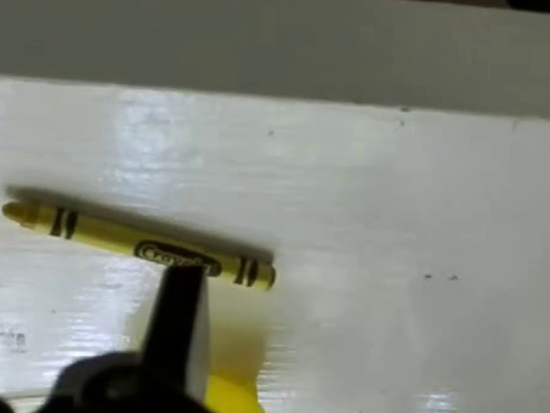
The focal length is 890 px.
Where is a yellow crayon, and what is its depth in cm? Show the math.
Position in the image: (41, 218)
Opposite edges: (2, 207), (275, 279)
Apparent size = sqrt((275 - 2)^2 + (279 - 207)^2) = 282 px
Actual size ≈ 8.8 cm
Depth = focal length * actual size / apparent size = 890 * 8.8 / 282 = 27.8 cm
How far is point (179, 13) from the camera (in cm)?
26.5
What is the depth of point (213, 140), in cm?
25.2
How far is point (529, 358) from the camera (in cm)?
34.4
